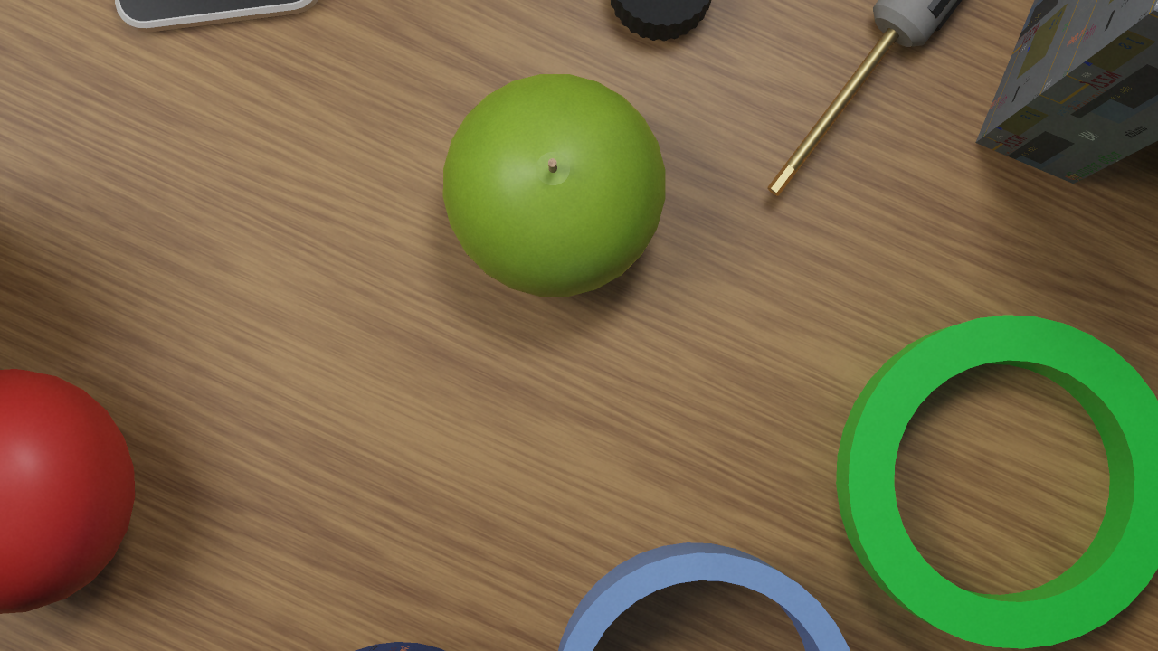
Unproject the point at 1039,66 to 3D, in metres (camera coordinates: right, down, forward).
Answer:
(0.138, -0.078, 0.483)

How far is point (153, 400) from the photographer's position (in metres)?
0.534

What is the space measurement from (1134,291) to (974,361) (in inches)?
2.71

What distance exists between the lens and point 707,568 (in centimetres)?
48.2

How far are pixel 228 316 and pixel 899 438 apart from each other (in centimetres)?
22.3

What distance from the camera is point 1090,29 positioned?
433mm

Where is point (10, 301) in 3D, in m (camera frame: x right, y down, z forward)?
(-0.189, -0.008, 0.536)

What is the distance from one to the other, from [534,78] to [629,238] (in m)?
0.058

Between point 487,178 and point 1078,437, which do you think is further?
point 1078,437

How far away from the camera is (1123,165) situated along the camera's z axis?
21.25 inches

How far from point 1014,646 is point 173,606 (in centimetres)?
27.1

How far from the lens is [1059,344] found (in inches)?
20.13

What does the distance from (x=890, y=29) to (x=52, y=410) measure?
0.954 feet

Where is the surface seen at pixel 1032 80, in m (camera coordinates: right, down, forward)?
(0.136, -0.074, 0.484)

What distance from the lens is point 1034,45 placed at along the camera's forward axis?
1.661 ft

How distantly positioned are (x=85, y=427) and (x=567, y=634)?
0.520 feet

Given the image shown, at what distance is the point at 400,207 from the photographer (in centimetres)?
53.8

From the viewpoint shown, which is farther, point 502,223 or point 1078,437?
point 1078,437

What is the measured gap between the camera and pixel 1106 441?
0.529m

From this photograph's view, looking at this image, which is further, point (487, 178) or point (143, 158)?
point (143, 158)

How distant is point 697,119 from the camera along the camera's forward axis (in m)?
0.541
